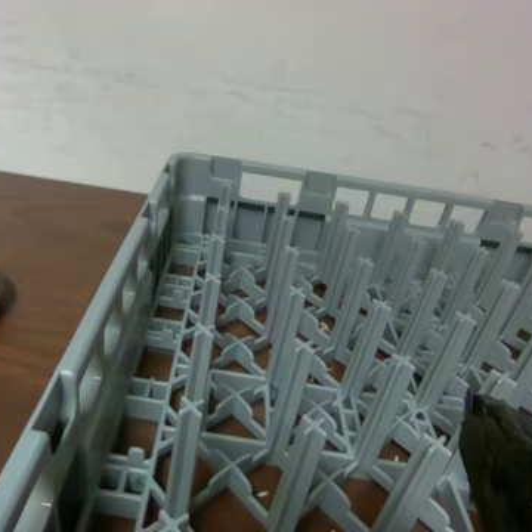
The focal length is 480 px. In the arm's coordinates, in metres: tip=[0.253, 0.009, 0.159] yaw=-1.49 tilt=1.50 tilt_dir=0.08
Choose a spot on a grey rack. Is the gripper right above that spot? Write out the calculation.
Grey rack: pixel (407, 330)
Where the gripper would land: below the image
Offset right in the image: about 0.161 m
Offset up in the image: about 0.236 m
Image right, in the arm's axes = (cos(yaw), sin(yaw)) = (cos(-1.49), sin(-1.49)) = (0.081, -0.997)
Image up, in the arm's axes = (-sin(yaw), cos(yaw)) = (0.997, 0.081)
Move = offset right * image right + offset up * image up = 0.161 * (0.081, -0.997) + 0.236 * (0.997, 0.081) = (0.248, -0.141) m
Target = tip + move = (0.253, 0.009) + (0.248, -0.141) = (0.501, -0.132) m
Length of the move = sqrt(0.248^2 + (-0.141)^2) = 0.285 m
Lined up (within 0.02 m)? 0.285 >= 0.02, so no
